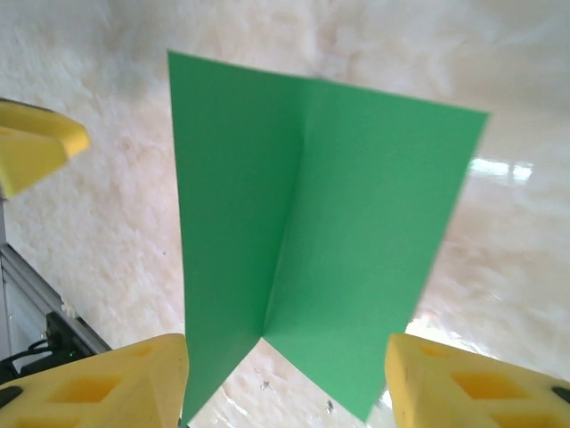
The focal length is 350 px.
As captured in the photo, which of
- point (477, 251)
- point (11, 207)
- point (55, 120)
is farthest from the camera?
point (11, 207)

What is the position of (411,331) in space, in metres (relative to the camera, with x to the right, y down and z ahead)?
(0.072, 0.065, 0.200)

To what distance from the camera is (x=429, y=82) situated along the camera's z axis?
17.2 cm

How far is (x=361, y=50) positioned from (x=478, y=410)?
7.11 inches

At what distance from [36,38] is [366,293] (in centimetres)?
47.3

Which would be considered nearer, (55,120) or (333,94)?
(333,94)

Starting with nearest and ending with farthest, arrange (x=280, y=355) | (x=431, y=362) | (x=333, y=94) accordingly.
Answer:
1. (x=431, y=362)
2. (x=333, y=94)
3. (x=280, y=355)

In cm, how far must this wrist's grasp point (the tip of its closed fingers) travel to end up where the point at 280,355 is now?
18.4

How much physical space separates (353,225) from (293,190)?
0.046 metres

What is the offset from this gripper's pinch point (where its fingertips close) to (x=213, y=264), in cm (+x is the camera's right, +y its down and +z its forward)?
(-3.8, -1.1, 8.9)

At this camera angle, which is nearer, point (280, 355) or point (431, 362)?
point (431, 362)

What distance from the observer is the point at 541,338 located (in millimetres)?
163

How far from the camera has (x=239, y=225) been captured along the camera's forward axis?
7.53 inches

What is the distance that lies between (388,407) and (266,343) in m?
0.098

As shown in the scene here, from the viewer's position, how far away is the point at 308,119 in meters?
0.214

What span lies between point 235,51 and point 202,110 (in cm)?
11.7

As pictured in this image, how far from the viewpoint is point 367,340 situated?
218 mm

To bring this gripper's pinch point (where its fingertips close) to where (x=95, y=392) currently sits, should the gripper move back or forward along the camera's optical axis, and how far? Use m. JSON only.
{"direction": "back", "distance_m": 0.022}

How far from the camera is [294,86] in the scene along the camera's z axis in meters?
0.198

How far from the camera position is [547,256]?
0.513ft

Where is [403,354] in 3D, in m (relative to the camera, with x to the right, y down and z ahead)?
(0.027, 0.031, 0.080)

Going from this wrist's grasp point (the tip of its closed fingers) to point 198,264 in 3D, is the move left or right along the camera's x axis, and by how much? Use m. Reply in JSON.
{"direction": "left", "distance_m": 0.044}

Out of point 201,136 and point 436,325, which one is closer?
point 201,136

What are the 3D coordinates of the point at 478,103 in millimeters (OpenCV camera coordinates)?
(90, -53, 162)

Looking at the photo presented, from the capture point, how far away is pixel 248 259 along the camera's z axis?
0.692 ft

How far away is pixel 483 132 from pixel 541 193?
1.46 inches

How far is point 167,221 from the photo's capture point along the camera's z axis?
1.040 feet
